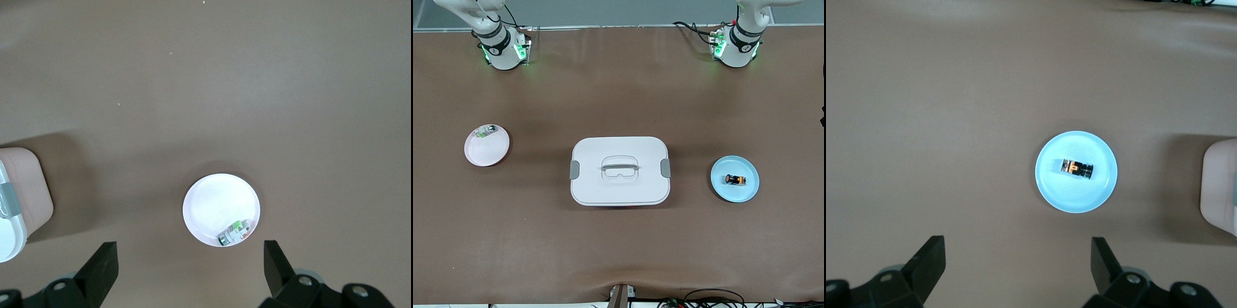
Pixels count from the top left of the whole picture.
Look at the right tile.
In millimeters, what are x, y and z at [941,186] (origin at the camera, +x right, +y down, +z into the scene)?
(-214, 69, 577)

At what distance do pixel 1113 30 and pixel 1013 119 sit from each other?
0.313m

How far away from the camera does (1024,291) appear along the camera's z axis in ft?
1.902

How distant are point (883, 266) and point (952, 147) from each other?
325 mm

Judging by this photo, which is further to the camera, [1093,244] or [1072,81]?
[1072,81]

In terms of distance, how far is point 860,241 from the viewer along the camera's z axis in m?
0.575

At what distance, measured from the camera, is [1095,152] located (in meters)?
0.572

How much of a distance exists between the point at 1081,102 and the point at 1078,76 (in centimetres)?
6.0

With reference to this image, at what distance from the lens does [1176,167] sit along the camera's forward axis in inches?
22.91

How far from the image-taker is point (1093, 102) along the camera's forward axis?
1.901ft

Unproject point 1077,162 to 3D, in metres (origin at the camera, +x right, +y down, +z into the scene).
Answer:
(0.098, 0.013, 0.551)

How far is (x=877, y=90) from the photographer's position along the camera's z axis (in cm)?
57.4

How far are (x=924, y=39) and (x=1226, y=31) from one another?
70.8 centimetres

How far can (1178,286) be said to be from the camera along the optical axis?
9.9 centimetres

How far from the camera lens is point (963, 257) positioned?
578mm
